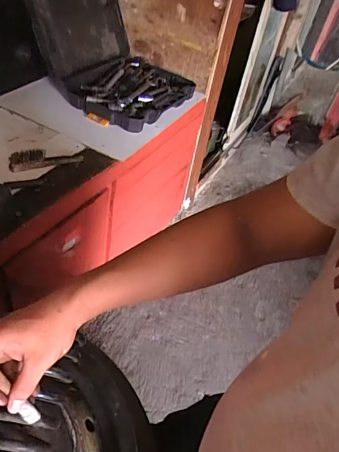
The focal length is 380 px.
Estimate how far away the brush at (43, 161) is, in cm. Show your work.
Opposite edges: (8, 168), (83, 156)
Real size across the view: about 21.8 cm
Size in pixels = sqrt((83 - 8)^2 + (168 - 156)^2) = 76 px
Depth = focal length * real size / size in pixels = 380 * 21.8 / 76 = 109.0 cm
